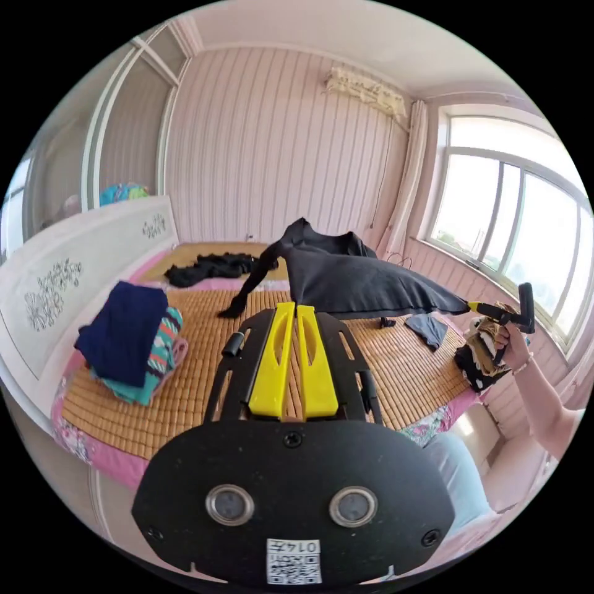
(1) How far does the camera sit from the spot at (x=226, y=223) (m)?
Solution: Looks like 1.621 m.
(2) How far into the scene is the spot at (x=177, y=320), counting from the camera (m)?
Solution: 0.464 m.
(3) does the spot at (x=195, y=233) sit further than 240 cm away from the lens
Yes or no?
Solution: no
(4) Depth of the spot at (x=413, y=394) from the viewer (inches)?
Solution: 19.7 in or so.
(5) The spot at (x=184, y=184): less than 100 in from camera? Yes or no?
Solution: yes
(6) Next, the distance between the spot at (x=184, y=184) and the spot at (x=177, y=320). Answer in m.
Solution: 1.652 m
